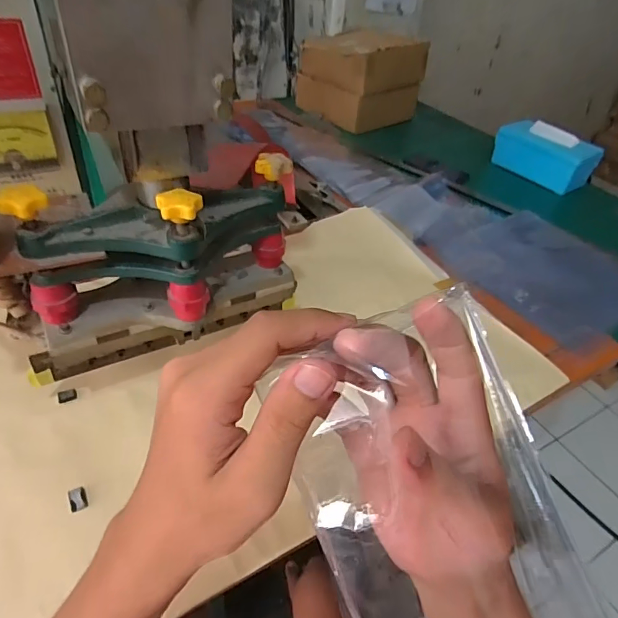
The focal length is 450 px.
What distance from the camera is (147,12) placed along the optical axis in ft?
0.981

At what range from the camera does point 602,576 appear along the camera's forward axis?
4.056ft

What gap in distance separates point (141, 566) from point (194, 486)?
0.166ft

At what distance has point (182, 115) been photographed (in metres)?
0.350

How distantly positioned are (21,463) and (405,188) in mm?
778

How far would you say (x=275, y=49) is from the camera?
6.406 ft

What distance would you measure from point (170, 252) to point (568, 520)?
1.441m

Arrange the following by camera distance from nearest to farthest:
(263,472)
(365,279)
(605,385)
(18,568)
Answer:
1. (263,472)
2. (18,568)
3. (365,279)
4. (605,385)

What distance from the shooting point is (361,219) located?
0.836 metres

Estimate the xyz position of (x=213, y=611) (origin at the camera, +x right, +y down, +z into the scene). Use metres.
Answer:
(-0.219, 0.696, 1.035)

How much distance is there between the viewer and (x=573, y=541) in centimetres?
129.3

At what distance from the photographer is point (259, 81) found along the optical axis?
78.30 inches

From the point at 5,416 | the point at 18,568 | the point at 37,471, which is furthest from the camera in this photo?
the point at 5,416

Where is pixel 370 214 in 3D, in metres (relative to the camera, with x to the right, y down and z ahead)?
(0.116, -0.178, 0.846)

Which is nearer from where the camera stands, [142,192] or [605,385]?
[142,192]

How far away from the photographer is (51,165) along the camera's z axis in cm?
59.9

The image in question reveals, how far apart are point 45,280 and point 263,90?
187.8 cm

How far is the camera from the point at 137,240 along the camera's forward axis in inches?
15.73

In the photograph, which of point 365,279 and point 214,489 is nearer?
point 214,489

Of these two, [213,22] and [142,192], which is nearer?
[213,22]

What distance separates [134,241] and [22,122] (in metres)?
0.299

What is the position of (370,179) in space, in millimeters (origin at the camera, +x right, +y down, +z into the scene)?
(140, -297, 1034)

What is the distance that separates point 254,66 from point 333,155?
3.183 ft
